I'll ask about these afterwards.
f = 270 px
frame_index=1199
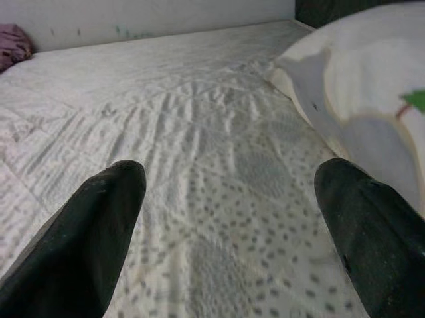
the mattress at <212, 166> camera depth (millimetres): 417
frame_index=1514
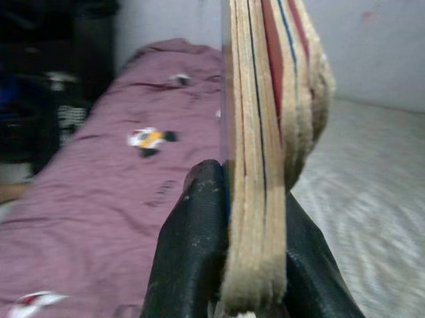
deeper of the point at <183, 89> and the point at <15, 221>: point at <183, 89>
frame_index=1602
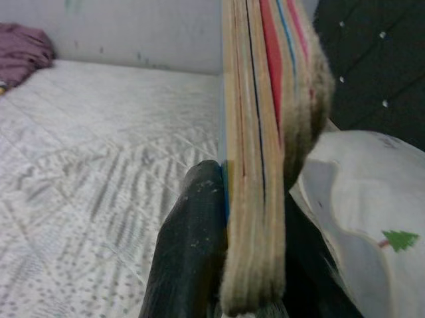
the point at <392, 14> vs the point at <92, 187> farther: point at <392, 14>
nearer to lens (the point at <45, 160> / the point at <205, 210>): point at <205, 210>
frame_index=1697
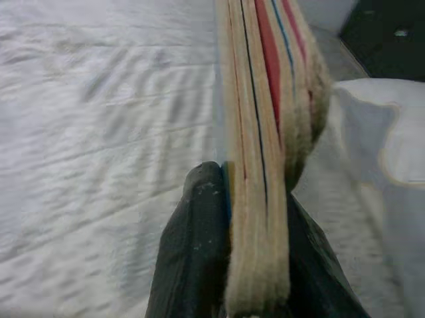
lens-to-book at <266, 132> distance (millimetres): 66
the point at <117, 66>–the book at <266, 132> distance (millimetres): 540
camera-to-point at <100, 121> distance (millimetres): 412
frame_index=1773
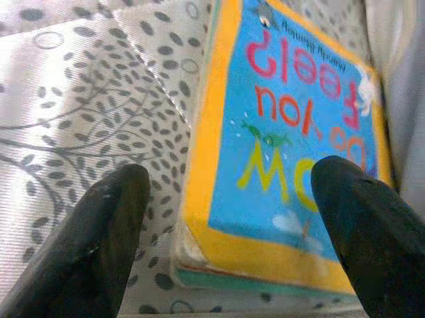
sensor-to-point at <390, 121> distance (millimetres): 196
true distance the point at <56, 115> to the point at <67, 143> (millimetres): 11
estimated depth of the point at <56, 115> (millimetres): 99
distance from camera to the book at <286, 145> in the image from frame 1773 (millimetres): 138
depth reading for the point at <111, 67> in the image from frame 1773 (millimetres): 114
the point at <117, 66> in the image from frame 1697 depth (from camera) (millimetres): 533
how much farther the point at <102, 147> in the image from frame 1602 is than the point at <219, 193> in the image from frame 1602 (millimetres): 688
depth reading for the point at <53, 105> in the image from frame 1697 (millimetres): 406
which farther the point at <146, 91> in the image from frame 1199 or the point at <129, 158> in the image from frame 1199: point at <146, 91> in the image from frame 1199
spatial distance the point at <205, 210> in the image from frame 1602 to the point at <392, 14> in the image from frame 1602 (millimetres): 1024
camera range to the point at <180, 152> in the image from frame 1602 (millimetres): 782
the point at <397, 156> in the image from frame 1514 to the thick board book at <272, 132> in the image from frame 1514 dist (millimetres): 1094
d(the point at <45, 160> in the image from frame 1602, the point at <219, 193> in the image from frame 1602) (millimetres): 750
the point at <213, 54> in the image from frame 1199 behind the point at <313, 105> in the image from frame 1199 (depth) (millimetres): 487
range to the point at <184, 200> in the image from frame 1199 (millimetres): 360
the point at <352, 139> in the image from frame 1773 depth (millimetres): 169
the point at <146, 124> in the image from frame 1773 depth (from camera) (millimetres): 113
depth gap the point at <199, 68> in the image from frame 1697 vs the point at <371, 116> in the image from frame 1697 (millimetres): 131
